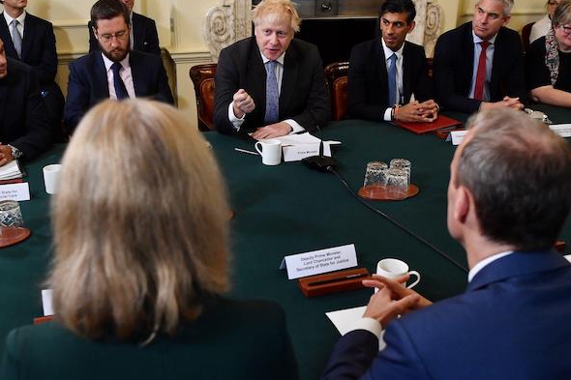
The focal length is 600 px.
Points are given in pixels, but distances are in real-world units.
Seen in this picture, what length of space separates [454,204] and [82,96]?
2.52m

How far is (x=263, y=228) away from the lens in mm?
1795

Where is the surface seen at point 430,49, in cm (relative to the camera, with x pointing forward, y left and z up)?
(563, -137, 133)

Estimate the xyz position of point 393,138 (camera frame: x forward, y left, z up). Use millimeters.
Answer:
(2726, -495, 235)

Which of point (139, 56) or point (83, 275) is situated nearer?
point (83, 275)

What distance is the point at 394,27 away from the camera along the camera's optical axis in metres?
3.25

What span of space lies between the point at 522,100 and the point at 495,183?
8.94ft

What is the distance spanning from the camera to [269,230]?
1.78 metres

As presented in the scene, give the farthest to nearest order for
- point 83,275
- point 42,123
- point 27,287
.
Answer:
point 42,123 > point 27,287 > point 83,275

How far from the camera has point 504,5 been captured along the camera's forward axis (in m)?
3.29

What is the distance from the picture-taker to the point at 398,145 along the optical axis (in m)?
2.63

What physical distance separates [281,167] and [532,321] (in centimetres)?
148

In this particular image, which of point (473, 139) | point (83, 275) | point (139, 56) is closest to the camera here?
point (83, 275)

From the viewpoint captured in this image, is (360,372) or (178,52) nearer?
(360,372)

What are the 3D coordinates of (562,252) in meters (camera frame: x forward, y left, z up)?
(1.71, -0.80, -0.18)

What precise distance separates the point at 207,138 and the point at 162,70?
35.2 inches

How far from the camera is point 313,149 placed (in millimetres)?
2423

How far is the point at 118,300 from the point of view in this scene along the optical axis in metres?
0.80

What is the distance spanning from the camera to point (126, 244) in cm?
81

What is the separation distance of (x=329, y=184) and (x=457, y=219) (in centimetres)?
109

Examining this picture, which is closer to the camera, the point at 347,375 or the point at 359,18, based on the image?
the point at 347,375

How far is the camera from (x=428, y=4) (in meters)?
5.40

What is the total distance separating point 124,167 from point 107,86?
8.29 ft
